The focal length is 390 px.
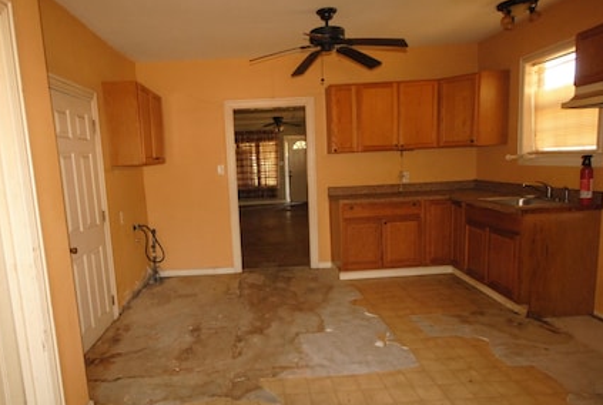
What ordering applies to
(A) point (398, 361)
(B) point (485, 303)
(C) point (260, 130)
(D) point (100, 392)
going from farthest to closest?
(C) point (260, 130) > (B) point (485, 303) > (A) point (398, 361) > (D) point (100, 392)

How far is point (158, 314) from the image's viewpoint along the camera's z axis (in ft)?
11.8

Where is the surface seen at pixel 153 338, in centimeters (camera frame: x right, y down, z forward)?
(-124, 114, 308)

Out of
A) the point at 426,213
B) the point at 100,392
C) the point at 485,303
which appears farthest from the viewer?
the point at 426,213

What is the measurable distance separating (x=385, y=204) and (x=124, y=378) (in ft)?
10.3

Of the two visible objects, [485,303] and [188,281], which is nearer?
[485,303]

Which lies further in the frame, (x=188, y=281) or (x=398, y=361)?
(x=188, y=281)

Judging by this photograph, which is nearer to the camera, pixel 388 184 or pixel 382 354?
pixel 382 354

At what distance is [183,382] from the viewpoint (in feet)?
8.04

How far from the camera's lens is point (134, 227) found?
4.16m

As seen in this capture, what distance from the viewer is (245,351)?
9.43 feet

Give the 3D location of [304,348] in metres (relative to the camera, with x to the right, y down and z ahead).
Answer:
(0.01, 1.11, 2.92)

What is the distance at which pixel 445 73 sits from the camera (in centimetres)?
499

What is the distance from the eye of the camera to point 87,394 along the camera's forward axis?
2.09 metres

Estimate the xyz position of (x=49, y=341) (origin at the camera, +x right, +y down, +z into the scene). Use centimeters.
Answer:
(-121, 66, 171)

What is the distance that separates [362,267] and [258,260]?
1.66 meters

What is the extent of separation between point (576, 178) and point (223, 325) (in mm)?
3269

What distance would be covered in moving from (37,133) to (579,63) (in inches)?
143

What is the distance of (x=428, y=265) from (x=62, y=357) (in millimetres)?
3848

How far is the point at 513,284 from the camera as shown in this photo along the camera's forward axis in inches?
138

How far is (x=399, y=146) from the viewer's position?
4689mm

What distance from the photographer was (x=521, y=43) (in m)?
4.24

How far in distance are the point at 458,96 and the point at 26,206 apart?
4.32 m
